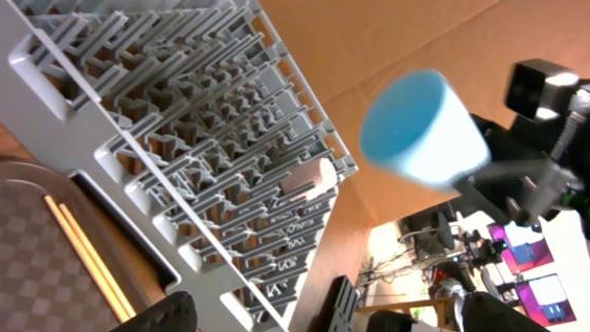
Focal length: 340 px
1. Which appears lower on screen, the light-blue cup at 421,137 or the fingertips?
The fingertips are lower in the 2D image.
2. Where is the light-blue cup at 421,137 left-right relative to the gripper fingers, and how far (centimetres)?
6.1 cm to the right to line up with the light-blue cup at 421,137.
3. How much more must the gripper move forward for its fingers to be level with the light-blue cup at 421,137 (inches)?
About 6.0 in.
